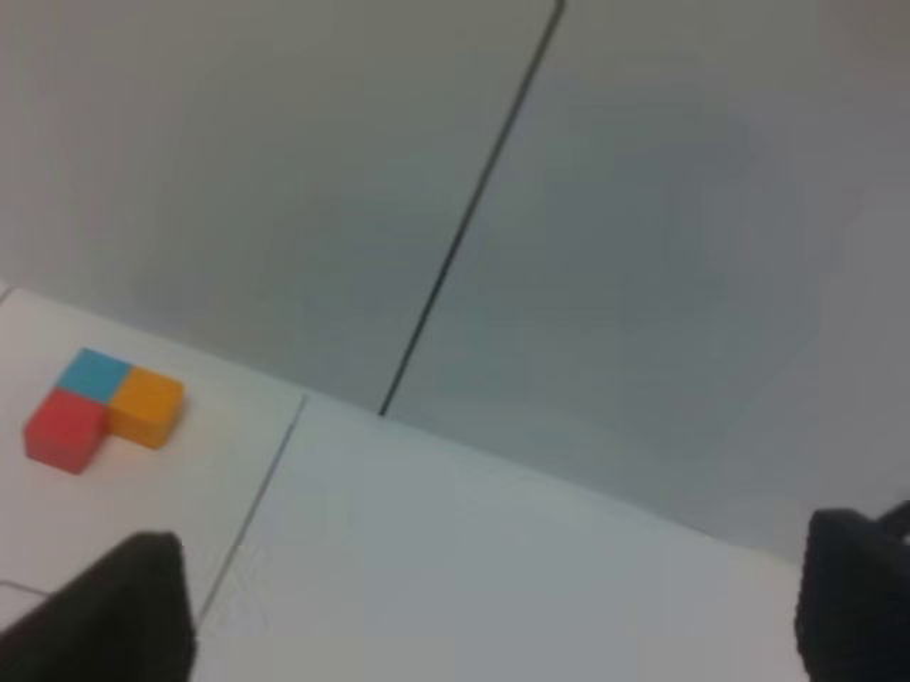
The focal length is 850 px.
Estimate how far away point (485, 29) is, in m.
0.461
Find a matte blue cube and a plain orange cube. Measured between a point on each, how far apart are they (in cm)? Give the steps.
Matte blue cube: at (93, 375), depth ≈ 61.7 cm
Plain orange cube: at (144, 408), depth ≈ 61.1 cm
Gap in the image plane ≈ 4.5 cm
Depth gap = 61.7 - 61.1 = 0.6 cm
Straight-line distance = √(gap in the image plane² + depth gap²) = √(4.5² + 0.6²) = 4.5 cm
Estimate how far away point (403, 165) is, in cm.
53.3
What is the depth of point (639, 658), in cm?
64.1
